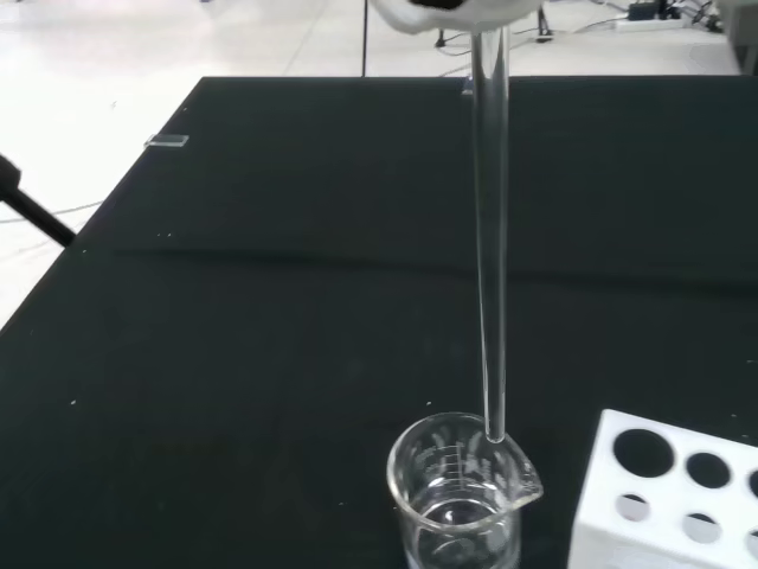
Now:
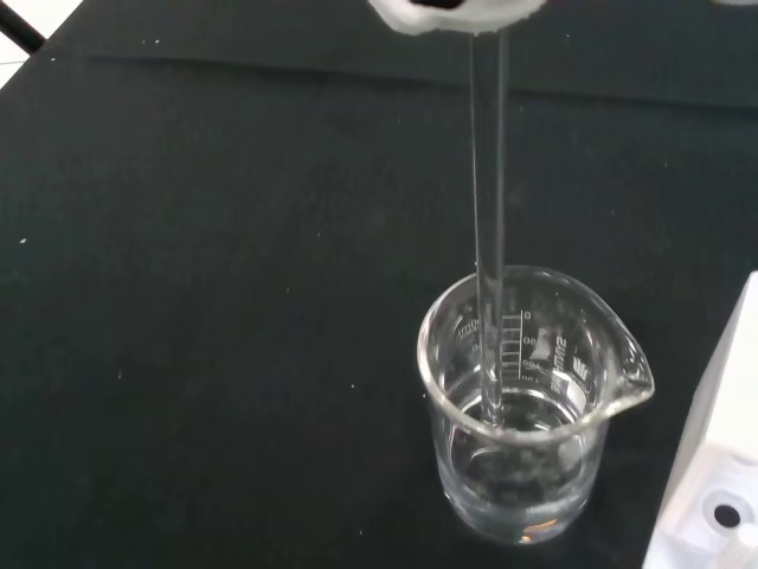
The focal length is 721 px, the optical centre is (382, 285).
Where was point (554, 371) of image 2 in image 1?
[485, 484]
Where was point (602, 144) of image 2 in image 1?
[515, 307]
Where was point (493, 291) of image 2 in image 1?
[437, 430]
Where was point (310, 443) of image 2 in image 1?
[312, 551]
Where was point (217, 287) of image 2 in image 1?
[232, 433]
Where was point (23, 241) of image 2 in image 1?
[74, 404]
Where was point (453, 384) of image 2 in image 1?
[414, 497]
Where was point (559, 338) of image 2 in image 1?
[484, 460]
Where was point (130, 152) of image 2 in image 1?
[155, 327]
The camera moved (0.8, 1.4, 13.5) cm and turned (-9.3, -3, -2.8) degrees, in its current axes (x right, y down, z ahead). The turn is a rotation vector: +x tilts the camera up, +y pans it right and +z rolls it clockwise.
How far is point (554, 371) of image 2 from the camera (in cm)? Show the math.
Match in image 1: (485, 484)
Lens distortion: small
Without the rotation = (485, 484) rotated by (9.3, 3, 2.8) degrees = (513, 369)
Disparity in x = 513 - 554 = -41 px
Pixels from centre = 513 - 382 = 131 px
Depth = (focal length * move right - pixels from centre * move ahead) / disparity = (721 * 0.8 - 131 * 13.5) / (-41) = (576.8 - 1768.5) / (-41) = -1191.7 / (-41) = 29.1 cm
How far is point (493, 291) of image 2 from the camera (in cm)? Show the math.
Match in image 1: (437, 430)
Lens distortion: small
Without the rotation = (437, 430) rotated by (9.3, 3, 2.8) degrees = (470, 315)
Disparity in y = 315 - 291 = 24 px
Pixels from centre = 315 - 285 = 30 px
Depth = (focal length * move down - pixels from centre * move ahead) / disparity = (721 * 1.4 - 30 * 13.5) / 24 = (1009.4 - 405) / 24 = 604.4 / 24 = 25.2 cm
